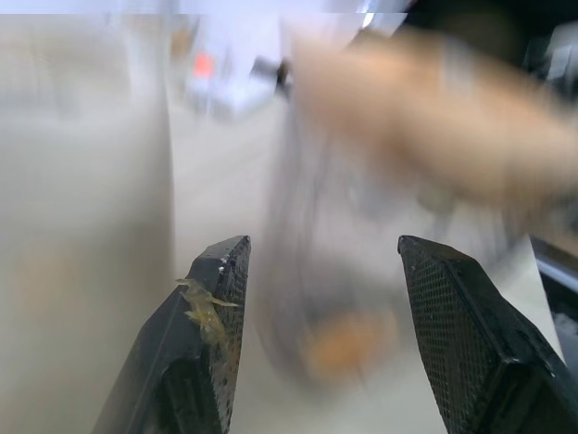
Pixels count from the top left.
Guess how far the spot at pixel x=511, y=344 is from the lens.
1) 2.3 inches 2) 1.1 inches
1
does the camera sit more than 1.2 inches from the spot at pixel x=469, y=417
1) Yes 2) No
1
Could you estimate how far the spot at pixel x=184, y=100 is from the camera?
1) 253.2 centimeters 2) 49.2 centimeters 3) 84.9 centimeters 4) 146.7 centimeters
2
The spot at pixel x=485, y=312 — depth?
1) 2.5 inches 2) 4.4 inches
1
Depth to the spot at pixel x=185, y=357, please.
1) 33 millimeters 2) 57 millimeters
2
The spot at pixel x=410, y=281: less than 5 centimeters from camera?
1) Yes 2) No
2
